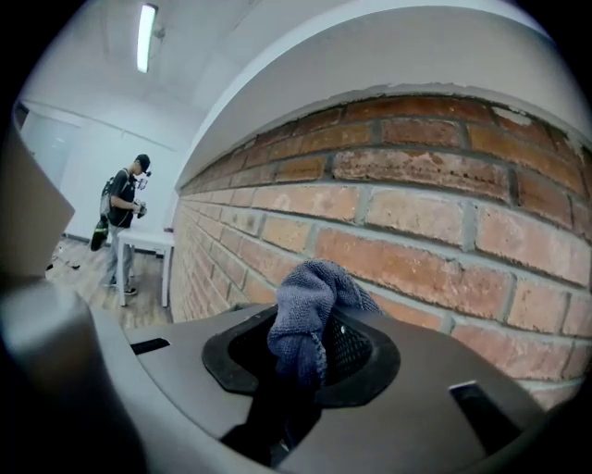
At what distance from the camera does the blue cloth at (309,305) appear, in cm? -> 7.7
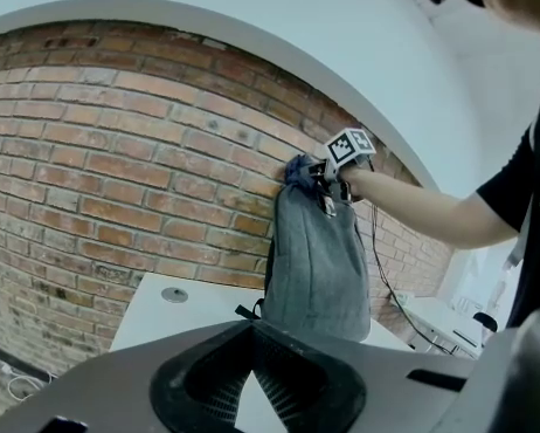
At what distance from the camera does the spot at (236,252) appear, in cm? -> 50.3
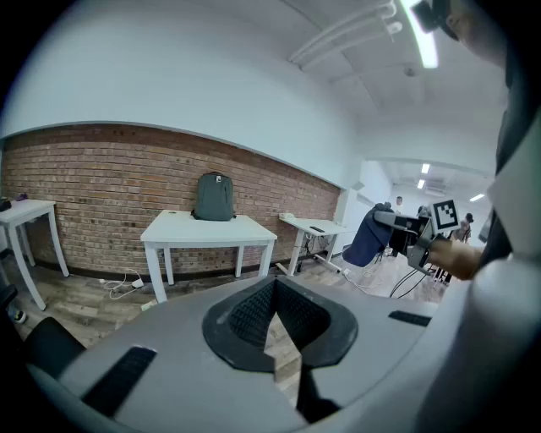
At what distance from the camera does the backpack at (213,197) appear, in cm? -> 90.6
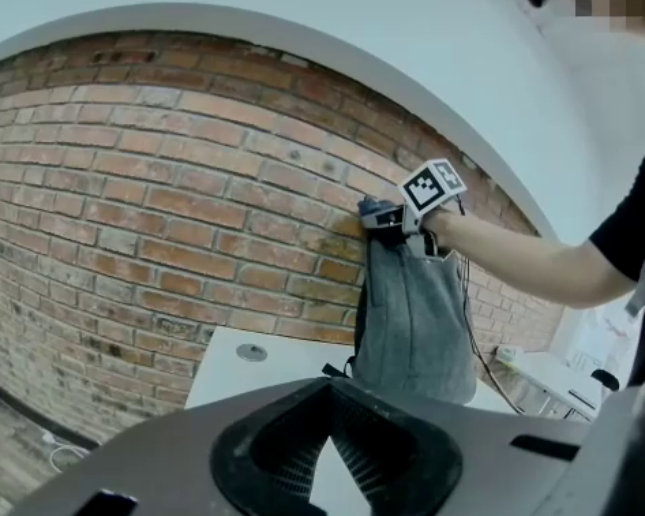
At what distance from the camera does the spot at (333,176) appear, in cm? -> 48.1
